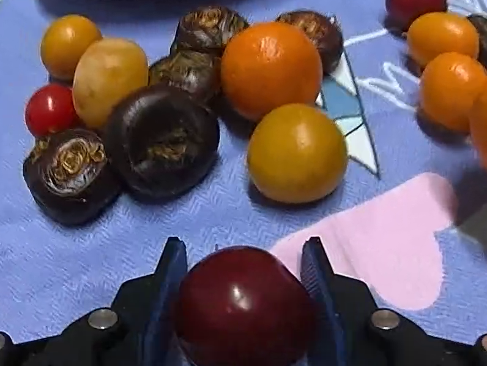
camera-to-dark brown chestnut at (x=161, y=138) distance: 0.136 m
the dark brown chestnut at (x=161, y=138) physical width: 0.042 m
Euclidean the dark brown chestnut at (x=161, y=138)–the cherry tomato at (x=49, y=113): 0.062 m
